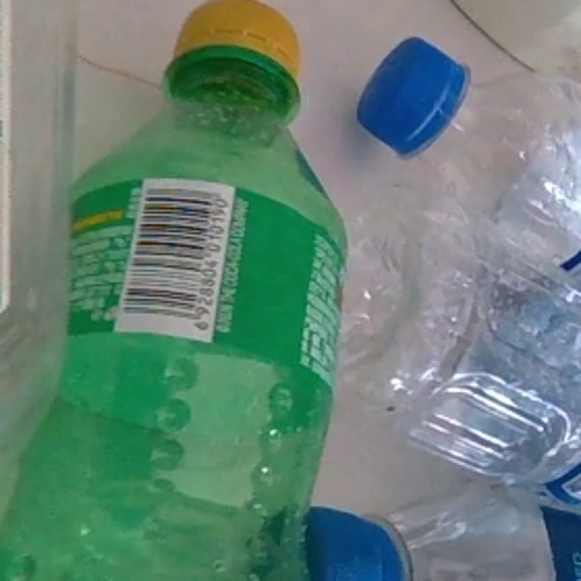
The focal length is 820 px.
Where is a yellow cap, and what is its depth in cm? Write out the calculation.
Position in the image: (241, 30)
Edges: (183, 23), (298, 41)
Apparent span = sqrt((298 - 183)^2 + (41 - 23)^2) = 116 px
Physical span: about 2.7 cm
Depth = focal length * physical span / apparent span = 820 * 2.7 / 116 = 19.1 cm
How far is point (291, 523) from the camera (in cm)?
14.8
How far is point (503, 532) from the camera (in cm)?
18.4
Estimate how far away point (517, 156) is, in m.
0.23
